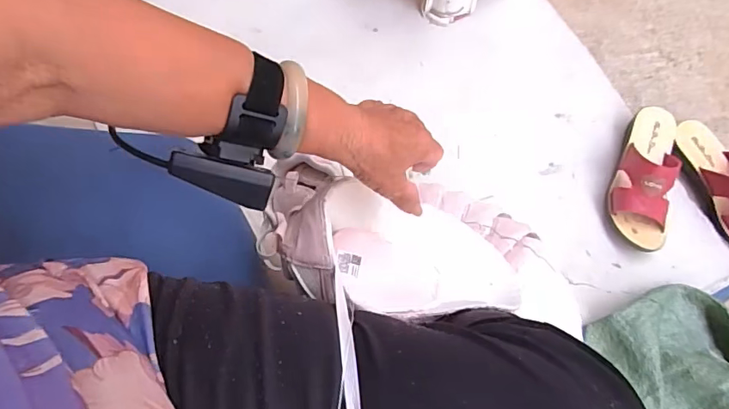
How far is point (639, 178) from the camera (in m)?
0.722
